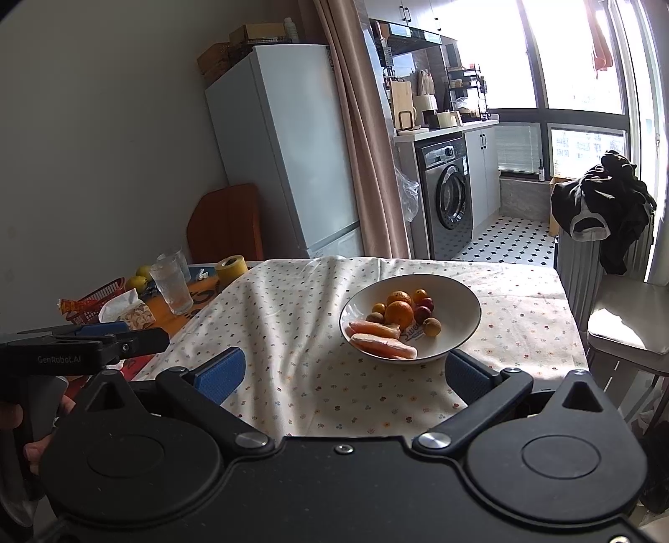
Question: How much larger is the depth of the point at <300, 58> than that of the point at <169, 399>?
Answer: 969 millimetres.

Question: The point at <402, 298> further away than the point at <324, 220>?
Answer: No.

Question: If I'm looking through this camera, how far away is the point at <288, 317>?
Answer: 561 millimetres.

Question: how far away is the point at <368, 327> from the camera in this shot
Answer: 427 millimetres.

